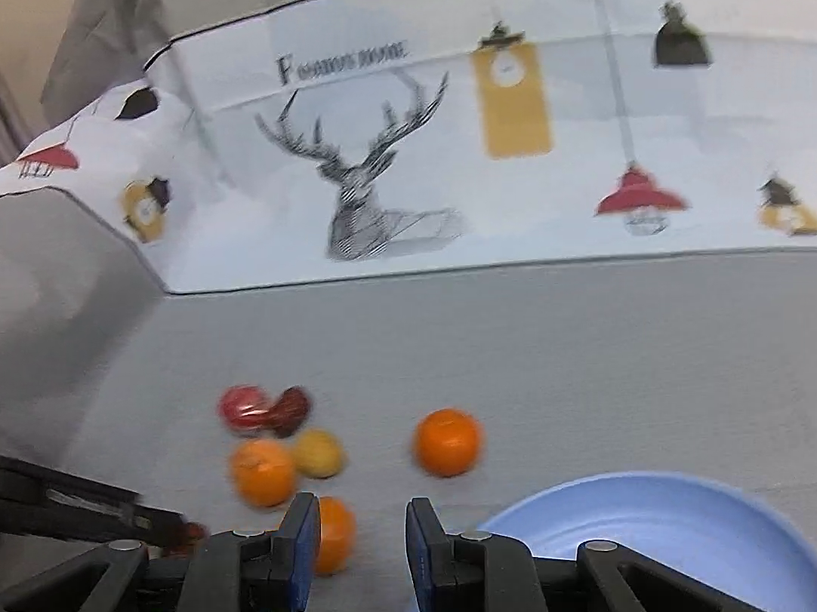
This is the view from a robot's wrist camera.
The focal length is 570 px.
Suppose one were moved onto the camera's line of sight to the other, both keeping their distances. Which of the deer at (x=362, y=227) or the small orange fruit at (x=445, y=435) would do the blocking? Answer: the small orange fruit
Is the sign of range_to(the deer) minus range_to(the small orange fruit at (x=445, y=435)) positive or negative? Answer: positive
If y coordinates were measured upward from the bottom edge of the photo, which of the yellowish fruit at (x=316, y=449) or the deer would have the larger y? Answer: the deer
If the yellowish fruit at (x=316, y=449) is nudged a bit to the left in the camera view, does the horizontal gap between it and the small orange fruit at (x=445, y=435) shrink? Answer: no
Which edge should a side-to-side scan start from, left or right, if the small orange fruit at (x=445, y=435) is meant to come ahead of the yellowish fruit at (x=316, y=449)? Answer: right
